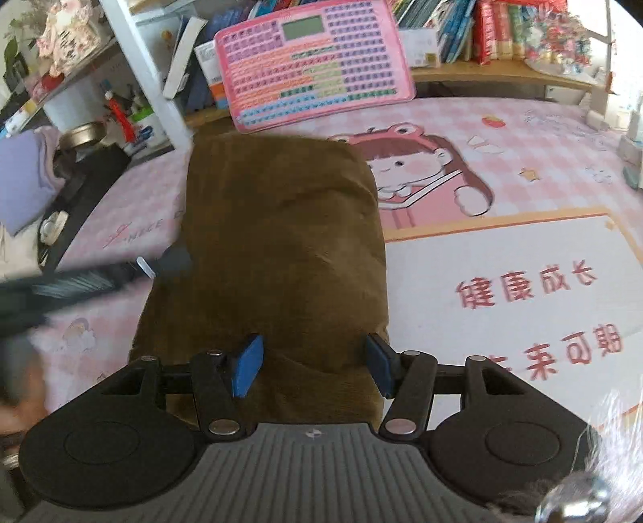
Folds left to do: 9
Operator: Which is closer to where the photo was taken from, the point at [312, 450] or the point at [173, 210]?
Robot: point at [312, 450]
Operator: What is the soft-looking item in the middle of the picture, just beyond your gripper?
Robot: A brown folded cloth
Operator: From this vantage point, how far off is the point at [478, 396]? In cm, please. Number only.
Robot: 6.5
Operator: is the pink cartoon mat near [523, 169] nearer to camera compared to the white post near [149, 73]
Return a boolean.
Robot: true
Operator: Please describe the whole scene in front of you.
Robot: A folded brown cloth lies on a desk with a pink checked cartoon cover, just in front of a black gripper with blue pads. Behind it are a pink learning toy with rows of keys and a shelf of books. Other household items are on the left, and a pale panel with red Chinese characters is on the right.
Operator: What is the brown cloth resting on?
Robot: The brown cloth is resting on the pink checked cover on the desk.
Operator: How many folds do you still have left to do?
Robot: 9 folds
Operator: What's the range from the camera to the pink toy keyboard near [310, 60]? In cm, please. Number only.
Robot: 41.2
